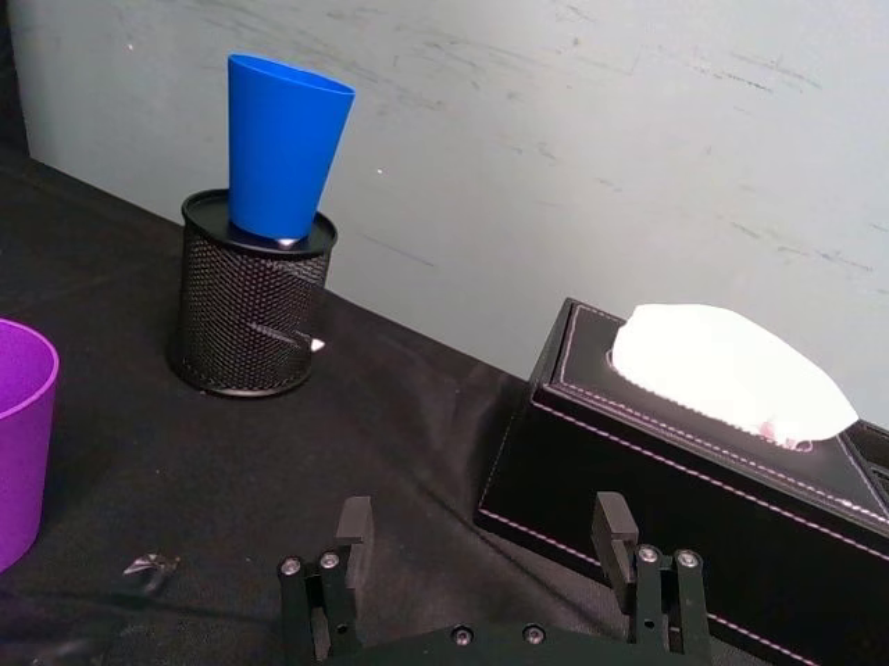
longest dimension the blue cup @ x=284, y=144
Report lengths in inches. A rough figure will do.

Judging from the image, the blue cup @ x=284, y=144 is about 4 in long.

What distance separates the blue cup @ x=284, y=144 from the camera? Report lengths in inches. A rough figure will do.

The range from the camera to the blue cup @ x=284, y=144 is 10 in.

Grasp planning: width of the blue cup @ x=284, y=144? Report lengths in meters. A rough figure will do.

Edge to edge, the blue cup @ x=284, y=144 spans 0.05 m.

